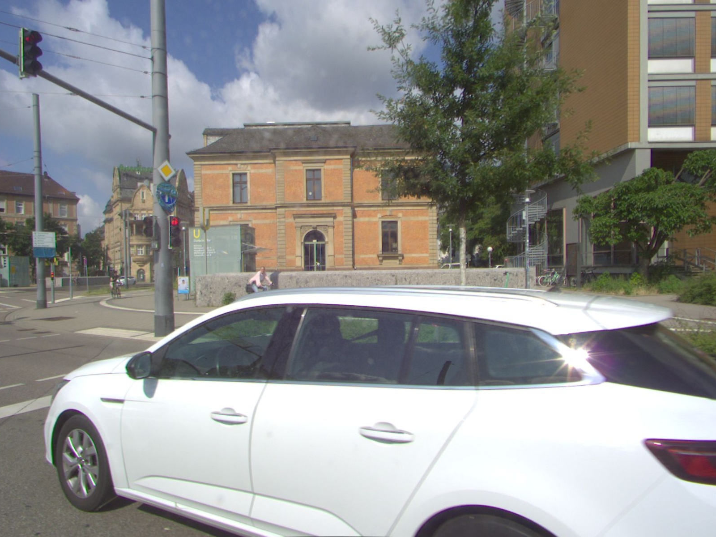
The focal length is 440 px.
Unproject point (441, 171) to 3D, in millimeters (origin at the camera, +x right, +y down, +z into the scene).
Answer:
(1338, -1509, 7237)

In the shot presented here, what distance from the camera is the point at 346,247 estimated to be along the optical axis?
35535mm

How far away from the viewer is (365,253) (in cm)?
3637

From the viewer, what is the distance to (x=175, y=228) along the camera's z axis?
38.1 ft

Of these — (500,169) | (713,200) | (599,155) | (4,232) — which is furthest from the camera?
(4,232)

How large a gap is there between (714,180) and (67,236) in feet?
276

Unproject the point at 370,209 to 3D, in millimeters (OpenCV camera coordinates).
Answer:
(946, -4657, 36389)

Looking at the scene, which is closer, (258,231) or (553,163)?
(553,163)

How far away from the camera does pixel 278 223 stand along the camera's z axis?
35361mm

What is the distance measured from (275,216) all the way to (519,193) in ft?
97.5

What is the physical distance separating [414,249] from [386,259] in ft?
7.92

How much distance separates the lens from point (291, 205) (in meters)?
35.3

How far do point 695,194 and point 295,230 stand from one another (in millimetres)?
25105

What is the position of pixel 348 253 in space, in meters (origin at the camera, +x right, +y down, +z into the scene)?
(-0.78, -1.19, 35.54)

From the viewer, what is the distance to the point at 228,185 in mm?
36087

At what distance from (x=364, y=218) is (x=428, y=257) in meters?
6.06

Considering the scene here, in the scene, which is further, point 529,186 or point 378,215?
point 378,215

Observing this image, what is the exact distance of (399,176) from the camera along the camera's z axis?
25.8ft

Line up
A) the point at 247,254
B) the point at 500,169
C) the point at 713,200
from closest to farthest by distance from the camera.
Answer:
the point at 500,169 → the point at 713,200 → the point at 247,254

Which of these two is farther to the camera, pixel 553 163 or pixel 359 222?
pixel 359 222

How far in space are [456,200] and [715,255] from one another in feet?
78.5

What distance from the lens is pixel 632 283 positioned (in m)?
22.7

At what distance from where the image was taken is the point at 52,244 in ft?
71.6
